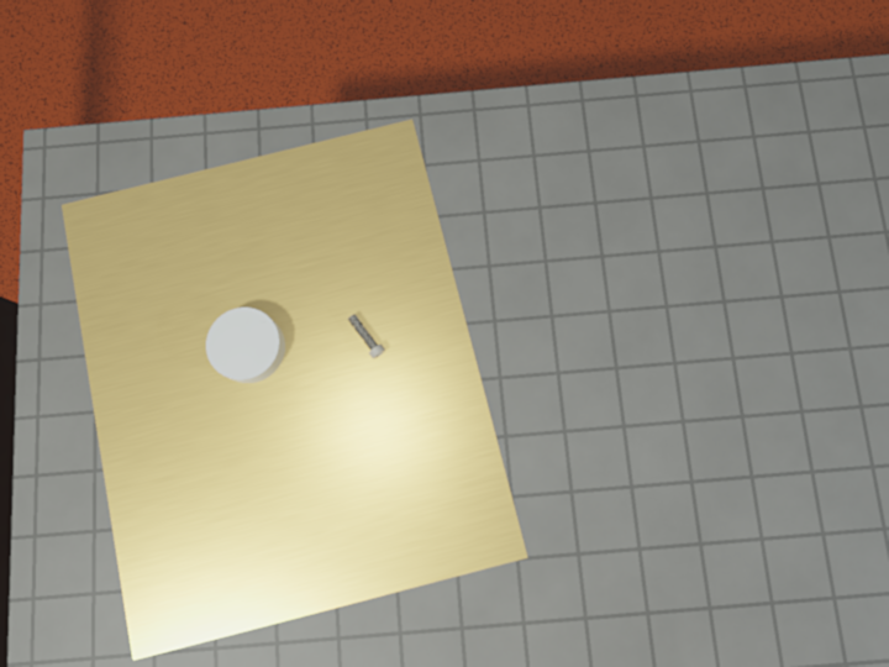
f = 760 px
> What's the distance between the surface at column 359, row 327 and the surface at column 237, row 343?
3.7 inches
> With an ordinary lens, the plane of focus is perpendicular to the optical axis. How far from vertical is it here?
79°
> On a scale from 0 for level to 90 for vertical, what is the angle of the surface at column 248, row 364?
0°
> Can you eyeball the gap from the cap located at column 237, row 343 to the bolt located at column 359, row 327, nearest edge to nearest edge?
2.0 inches
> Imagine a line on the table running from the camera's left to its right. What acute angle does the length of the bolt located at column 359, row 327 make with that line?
53°
